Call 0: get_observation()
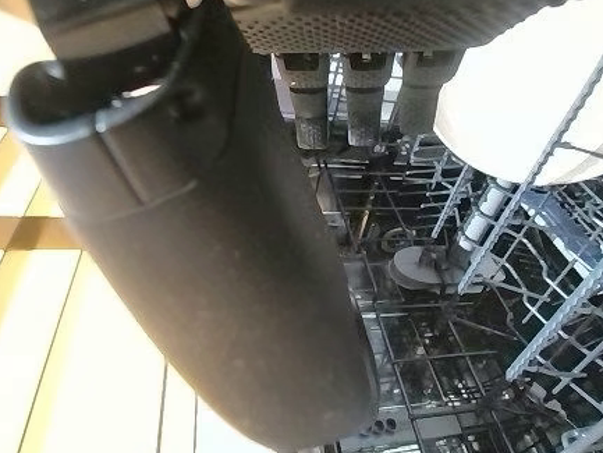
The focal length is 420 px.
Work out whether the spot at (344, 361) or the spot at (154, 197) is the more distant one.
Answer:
spot at (344, 361)
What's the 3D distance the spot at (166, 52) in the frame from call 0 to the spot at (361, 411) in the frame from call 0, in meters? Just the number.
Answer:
0.069
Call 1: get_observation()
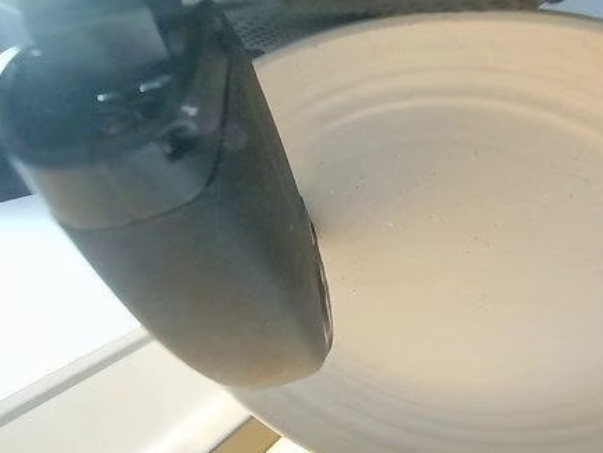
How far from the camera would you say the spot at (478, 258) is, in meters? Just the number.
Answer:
0.109
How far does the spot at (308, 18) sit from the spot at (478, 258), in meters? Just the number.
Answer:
0.072
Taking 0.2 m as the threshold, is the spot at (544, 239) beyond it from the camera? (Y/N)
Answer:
N
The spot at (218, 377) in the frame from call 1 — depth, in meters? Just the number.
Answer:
0.079
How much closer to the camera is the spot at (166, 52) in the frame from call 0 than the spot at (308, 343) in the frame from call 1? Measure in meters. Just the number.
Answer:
0.030
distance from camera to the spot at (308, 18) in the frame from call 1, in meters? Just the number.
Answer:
0.074
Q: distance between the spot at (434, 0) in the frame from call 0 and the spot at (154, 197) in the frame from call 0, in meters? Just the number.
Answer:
0.052
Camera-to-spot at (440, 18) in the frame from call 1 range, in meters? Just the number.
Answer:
0.067
